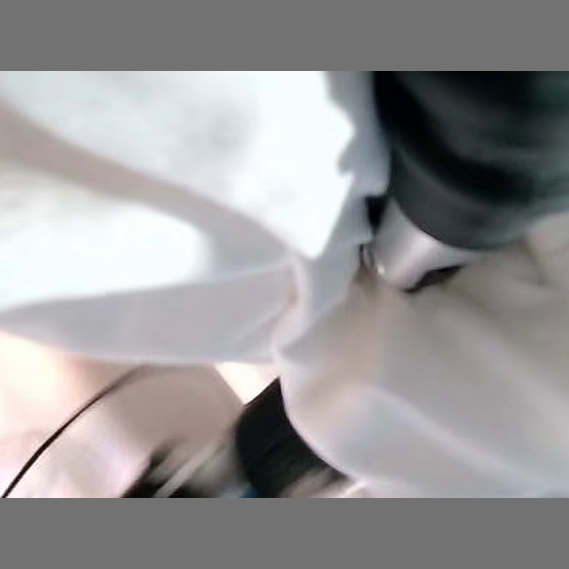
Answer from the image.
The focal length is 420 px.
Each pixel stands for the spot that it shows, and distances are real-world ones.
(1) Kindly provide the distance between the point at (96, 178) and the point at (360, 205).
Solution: Roughly 2.0 in in a straight line.
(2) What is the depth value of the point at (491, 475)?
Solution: 3.9 in from the camera.
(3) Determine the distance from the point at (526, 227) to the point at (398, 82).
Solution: Looks like 1.5 in.
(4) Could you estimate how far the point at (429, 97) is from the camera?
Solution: 2.6 in from the camera.
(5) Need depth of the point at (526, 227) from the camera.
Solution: Estimated at 3.2 in.
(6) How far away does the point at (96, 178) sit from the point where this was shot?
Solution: Roughly 3.2 in from the viewpoint.
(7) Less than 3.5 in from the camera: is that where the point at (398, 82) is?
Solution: yes
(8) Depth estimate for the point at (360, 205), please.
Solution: 3.4 in or so.
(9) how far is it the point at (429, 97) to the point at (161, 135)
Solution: Just about 1.7 in.
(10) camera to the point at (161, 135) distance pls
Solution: The depth is 2.8 in.
